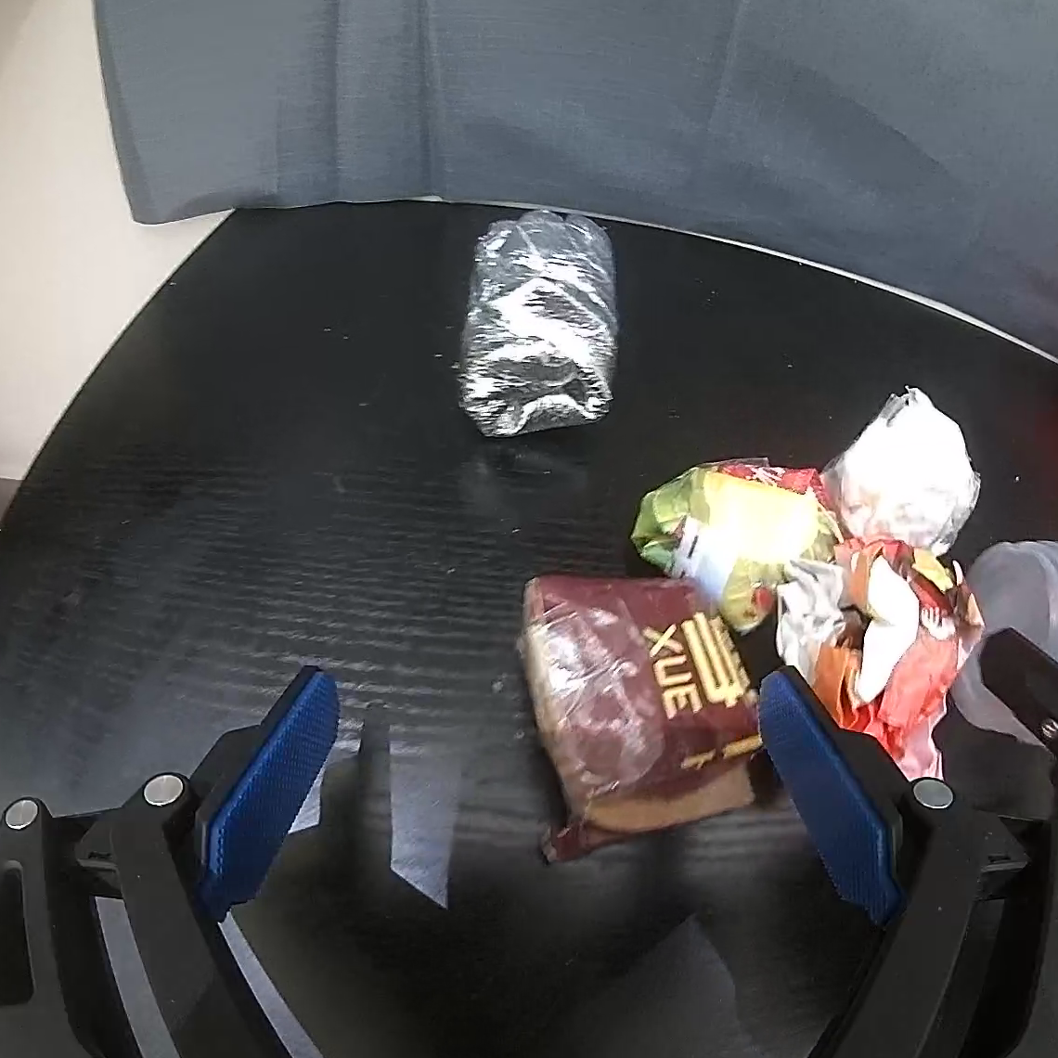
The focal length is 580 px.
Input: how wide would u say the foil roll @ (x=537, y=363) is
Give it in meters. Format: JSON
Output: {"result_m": 0.050}
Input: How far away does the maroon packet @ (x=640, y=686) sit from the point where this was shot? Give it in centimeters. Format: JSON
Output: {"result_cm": 12.1}
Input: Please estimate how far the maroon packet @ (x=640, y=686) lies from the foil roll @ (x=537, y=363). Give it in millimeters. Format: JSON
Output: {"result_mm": 100}
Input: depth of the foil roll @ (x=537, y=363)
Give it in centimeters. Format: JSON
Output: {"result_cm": 17.0}
